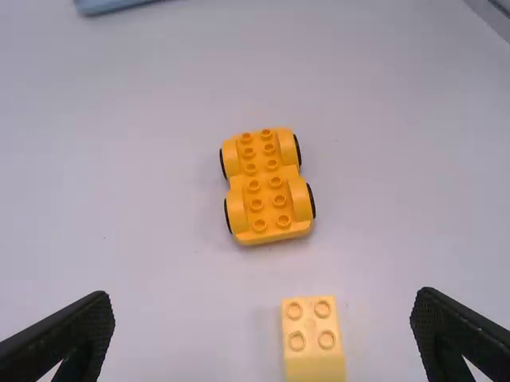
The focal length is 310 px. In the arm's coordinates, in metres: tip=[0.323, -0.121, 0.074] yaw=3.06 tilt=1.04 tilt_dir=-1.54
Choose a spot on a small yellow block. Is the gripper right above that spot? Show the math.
Small yellow block: pixel (314, 341)
Going straight down, the gripper lands at: (295, 345)
Gap right in the image ≈ 0.010 m
Gap up in the image ≈ 0.002 m
Image right, in the arm's axes = (cos(yaw), sin(yaw)) = (cos(3.06), sin(3.06)) = (-0.997, 0.082)
Image up, in the arm's axes = (-sin(yaw), cos(yaw)) = (-0.082, -0.997)
Move = gap right × image right + gap up × image up = 0.010 × (-0.997, 0.082) + 0.002 × (-0.082, -0.997) = (-0.010, -0.001) m
New position = tip + move = (0.323, -0.121) + (-0.010, -0.001) = (0.313, -0.122) m
Length of the move = √((-0.010)² + (-0.001)²) = 0.010 m
Lined up (within 0.02 m)? 0.010 < 0.02, so yes
